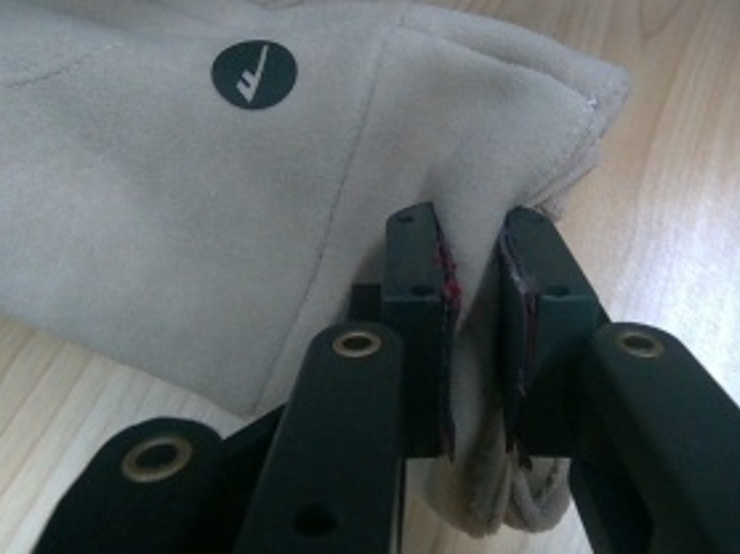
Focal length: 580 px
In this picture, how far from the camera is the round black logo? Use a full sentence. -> The distance from the camera to the round black logo is 5 inches.
